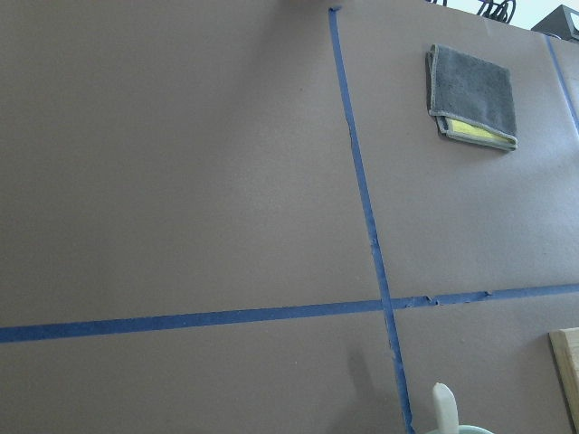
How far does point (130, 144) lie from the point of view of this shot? Roughly 346 mm.
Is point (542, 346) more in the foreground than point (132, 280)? No.
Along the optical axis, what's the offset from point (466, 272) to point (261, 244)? Roughly -78 mm.
